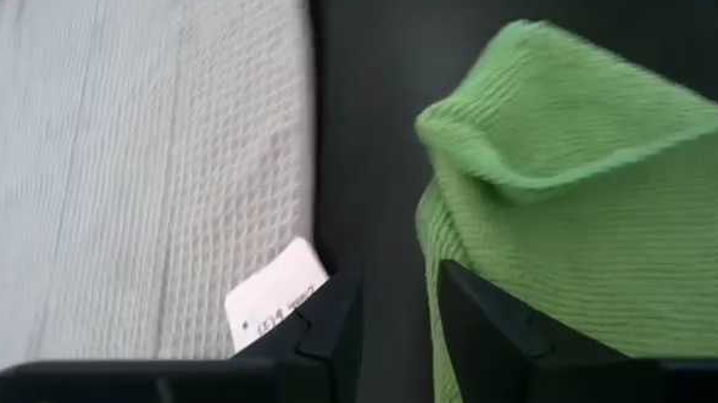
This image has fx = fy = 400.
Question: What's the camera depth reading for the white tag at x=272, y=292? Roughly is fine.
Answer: About 159 millimetres.

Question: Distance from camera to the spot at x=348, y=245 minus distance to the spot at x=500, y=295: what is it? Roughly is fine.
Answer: About 70 millimetres.

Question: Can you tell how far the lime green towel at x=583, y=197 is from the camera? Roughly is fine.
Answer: About 110 millimetres.

